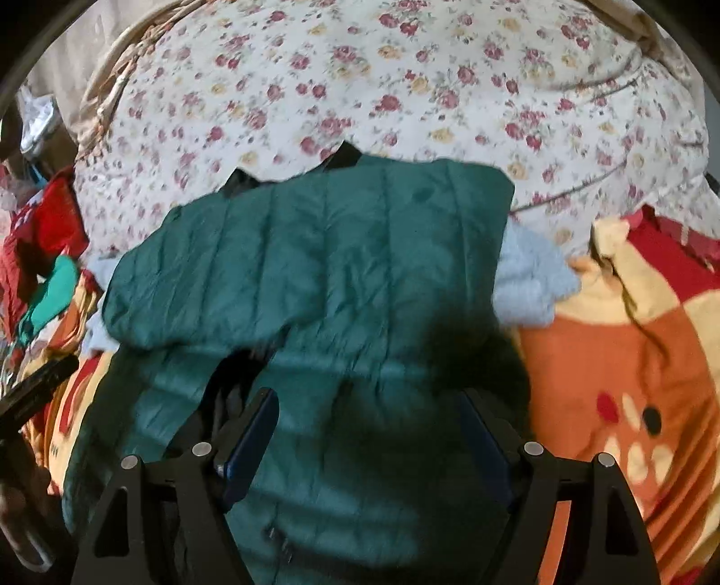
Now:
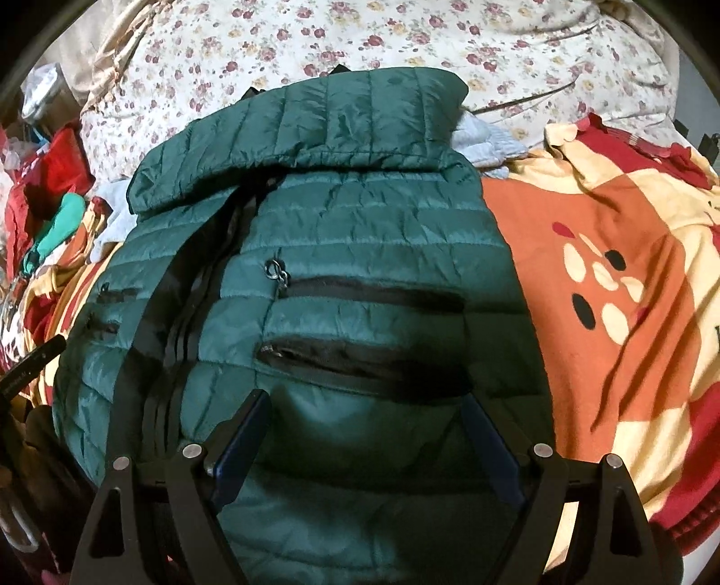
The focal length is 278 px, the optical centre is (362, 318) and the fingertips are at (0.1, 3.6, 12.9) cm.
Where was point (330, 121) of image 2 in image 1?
[330, 276]
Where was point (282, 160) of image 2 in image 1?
[266, 348]
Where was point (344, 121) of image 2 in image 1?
[351, 276]
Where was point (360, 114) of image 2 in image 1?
[374, 265]
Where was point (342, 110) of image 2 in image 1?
[347, 255]
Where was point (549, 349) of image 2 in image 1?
out of view
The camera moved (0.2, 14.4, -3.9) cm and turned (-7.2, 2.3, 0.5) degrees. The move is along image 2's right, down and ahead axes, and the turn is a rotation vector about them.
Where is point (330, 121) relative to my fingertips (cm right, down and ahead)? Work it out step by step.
Same point in image 1: (330, 276)
Lens distortion: too large to triangulate
Depth by eye ≈ 22.6 cm
Right of the camera ≈ -3.3 cm
Down from the camera ≈ -19.7 cm
Offset = (right, down, depth) - fingertips = (-3.3, -19.7, 22.6) - (0.1, 3.6, 12.9) = (-3.4, -23.3, 9.7) cm
Is that point where the fingertips would close? no
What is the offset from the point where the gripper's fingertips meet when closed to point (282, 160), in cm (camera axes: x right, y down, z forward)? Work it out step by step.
Same point in image 1: (266, 348)
Lens distortion: too large to triangulate
Depth by eye ≈ 22.2 cm
Right of the camera ≈ -7.5 cm
Down from the camera ≈ -14.7 cm
Offset = (right, down, depth) - fingertips = (-7.5, -14.7, 22.2) - (0.1, 3.6, 12.9) = (-7.6, -18.3, 9.3) cm
Is that point where the fingertips would close? no
